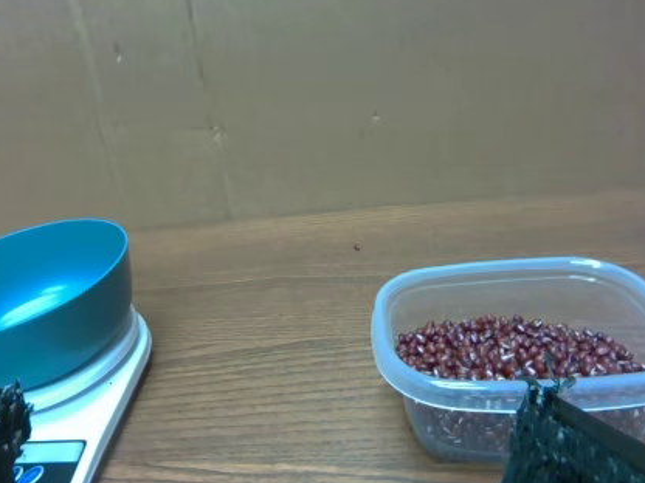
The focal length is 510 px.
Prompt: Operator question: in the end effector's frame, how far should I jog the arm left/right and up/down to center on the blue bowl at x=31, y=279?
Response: In gripper coordinates, pointing the fingers straight at the blue bowl at x=31, y=279 calls for a shift of 21.5 centimeters to the left and 15.2 centimeters down.

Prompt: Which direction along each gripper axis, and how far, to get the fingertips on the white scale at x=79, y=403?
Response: The hand-frame displacement from the fingertips to the white scale at x=79, y=403 is 13.5 centimeters to the left, 18.2 centimeters down and 19.3 centimeters forward.

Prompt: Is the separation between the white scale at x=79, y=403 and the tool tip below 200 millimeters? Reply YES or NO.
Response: NO

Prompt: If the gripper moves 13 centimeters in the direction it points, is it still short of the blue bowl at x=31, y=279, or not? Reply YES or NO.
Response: YES

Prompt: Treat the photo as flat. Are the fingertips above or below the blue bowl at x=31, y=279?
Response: The fingertips appear below the blue bowl at x=31, y=279 in the photo.

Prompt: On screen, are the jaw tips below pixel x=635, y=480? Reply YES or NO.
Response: NO.

